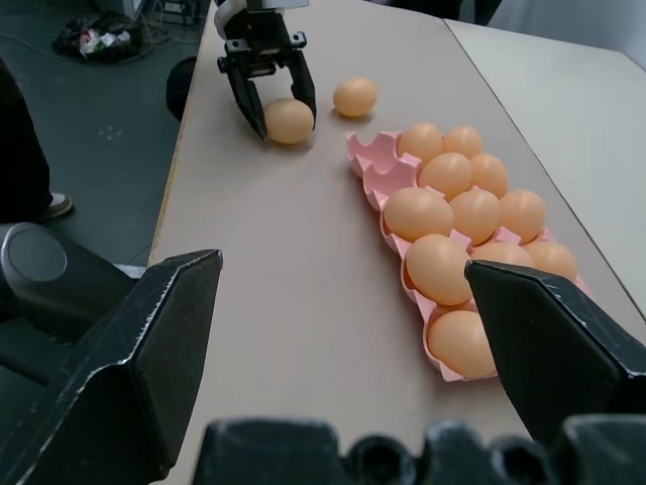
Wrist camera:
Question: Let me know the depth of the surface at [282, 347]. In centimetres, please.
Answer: It's about 24.1 cm away.

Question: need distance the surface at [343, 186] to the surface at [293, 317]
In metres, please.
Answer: roughly 0.143 m

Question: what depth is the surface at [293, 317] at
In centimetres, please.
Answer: It's 25.6 cm away.

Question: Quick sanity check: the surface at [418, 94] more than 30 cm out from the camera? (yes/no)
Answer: yes

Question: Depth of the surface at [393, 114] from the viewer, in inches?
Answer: Depth: 17.7 in.

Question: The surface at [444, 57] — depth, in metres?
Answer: Around 0.598 m.

